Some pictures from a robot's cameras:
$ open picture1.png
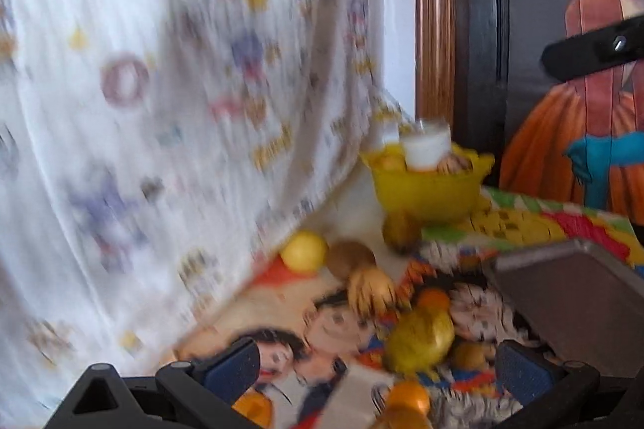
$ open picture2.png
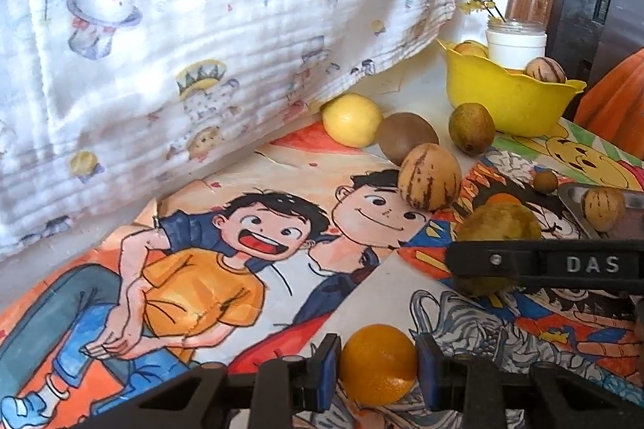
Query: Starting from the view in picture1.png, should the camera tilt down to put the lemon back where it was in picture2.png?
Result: yes
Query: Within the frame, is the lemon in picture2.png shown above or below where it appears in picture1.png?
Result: above
